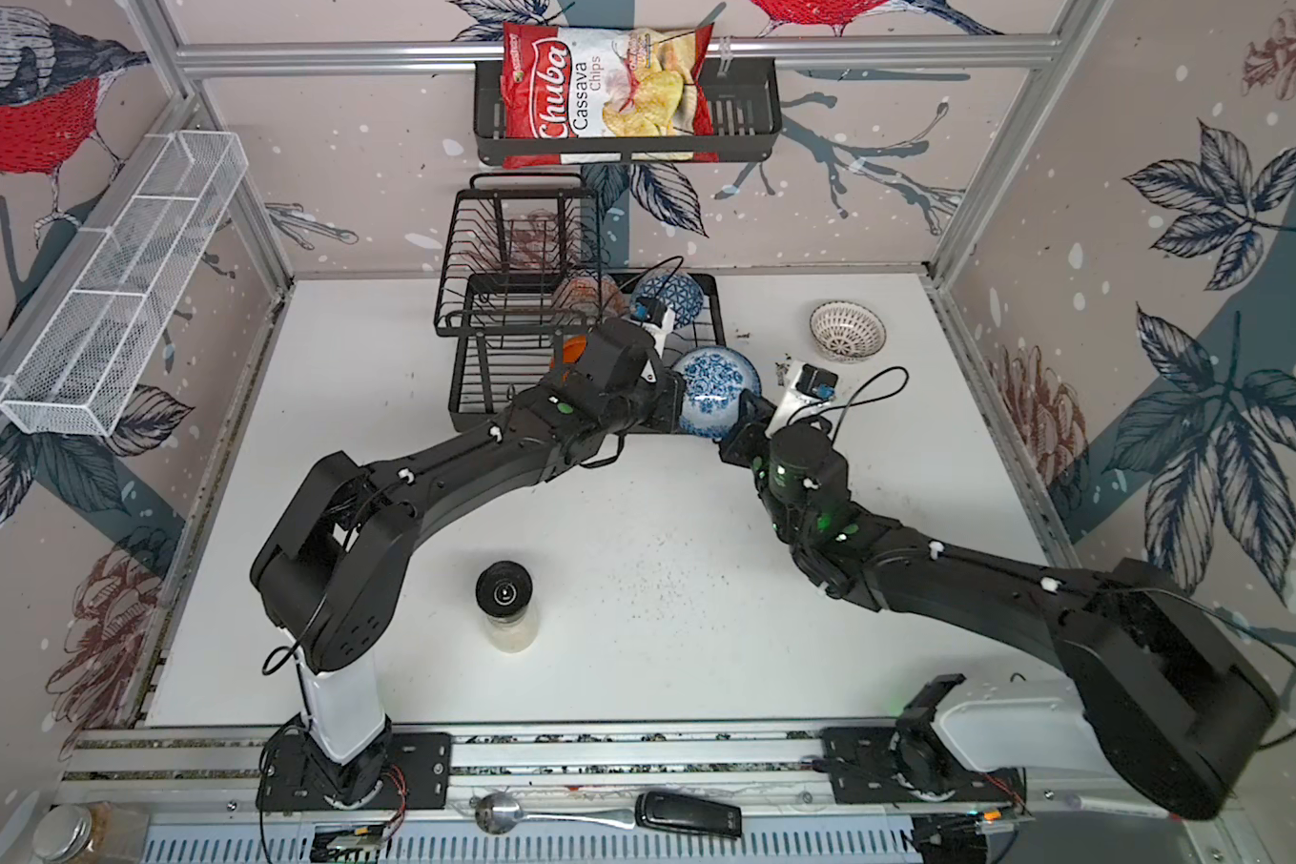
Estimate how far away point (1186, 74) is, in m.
0.770
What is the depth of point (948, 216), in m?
1.218
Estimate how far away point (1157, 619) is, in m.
0.471
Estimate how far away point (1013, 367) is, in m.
1.089
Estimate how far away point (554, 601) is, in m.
0.867
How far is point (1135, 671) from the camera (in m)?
0.428
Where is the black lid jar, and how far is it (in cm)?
(504, 588), 76.1 cm
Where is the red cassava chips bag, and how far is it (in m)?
(646, 113), 0.906 m
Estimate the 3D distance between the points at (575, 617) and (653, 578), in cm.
11.1
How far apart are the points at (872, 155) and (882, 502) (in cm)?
54.9
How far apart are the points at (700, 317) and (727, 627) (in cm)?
48.7
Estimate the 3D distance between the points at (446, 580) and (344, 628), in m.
0.427
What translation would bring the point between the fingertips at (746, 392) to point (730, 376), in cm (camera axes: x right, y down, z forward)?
-1.7, -1.9, 1.4
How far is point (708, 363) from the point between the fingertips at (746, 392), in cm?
5.8
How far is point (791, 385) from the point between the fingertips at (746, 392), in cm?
10.9
